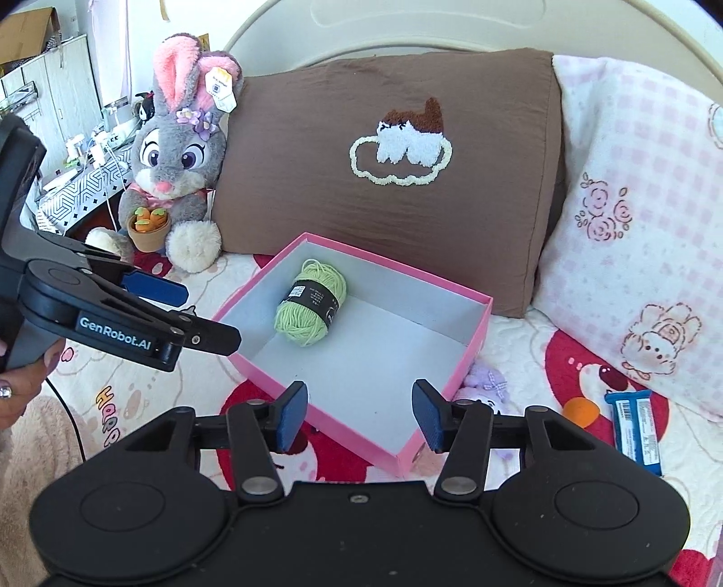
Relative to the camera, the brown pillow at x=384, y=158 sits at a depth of 410 millimeters.
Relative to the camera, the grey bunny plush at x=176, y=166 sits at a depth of 518 millimeters.
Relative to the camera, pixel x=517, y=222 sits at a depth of 362 millimeters.
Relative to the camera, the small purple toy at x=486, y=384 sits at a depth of 362 millimeters.
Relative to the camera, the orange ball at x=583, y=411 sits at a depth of 319 millimeters.
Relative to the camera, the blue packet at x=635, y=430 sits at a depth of 293 millimeters.
